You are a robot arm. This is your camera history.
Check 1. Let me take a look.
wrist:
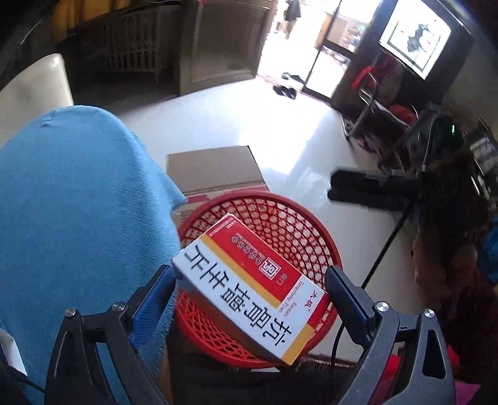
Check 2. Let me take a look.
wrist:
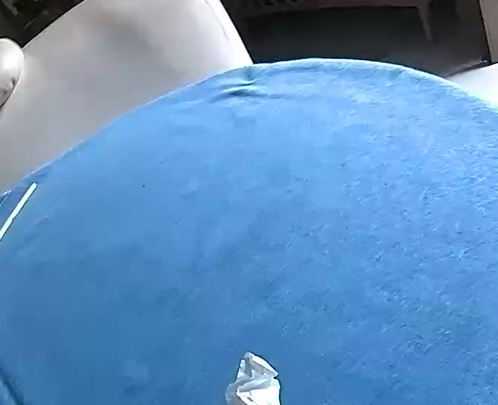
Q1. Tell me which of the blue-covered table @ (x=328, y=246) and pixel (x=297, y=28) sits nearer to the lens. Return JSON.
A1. {"estimate": "blue-covered table @ (x=328, y=246)"}

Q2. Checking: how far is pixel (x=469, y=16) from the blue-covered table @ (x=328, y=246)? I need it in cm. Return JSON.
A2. {"estimate_cm": 166}

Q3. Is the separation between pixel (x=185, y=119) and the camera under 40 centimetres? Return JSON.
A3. {"estimate": false}

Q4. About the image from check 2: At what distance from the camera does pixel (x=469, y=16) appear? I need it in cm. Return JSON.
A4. {"estimate_cm": 152}

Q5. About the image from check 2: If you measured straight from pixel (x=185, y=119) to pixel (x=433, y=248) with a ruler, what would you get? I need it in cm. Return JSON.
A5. {"estimate_cm": 36}

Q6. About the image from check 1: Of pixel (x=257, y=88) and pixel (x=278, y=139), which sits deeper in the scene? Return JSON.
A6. {"estimate": "pixel (x=257, y=88)"}

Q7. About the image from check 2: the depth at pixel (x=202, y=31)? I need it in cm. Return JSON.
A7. {"estimate_cm": 83}

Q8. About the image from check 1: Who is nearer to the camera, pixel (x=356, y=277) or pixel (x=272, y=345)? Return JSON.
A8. {"estimate": "pixel (x=272, y=345)"}

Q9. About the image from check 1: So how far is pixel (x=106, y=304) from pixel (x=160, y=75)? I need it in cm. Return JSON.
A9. {"estimate_cm": 192}

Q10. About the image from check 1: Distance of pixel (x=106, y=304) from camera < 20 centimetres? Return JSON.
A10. {"estimate": true}

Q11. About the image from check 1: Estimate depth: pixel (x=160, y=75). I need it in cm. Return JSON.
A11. {"estimate_cm": 129}

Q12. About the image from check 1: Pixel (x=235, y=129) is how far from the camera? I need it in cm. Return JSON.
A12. {"estimate_cm": 123}

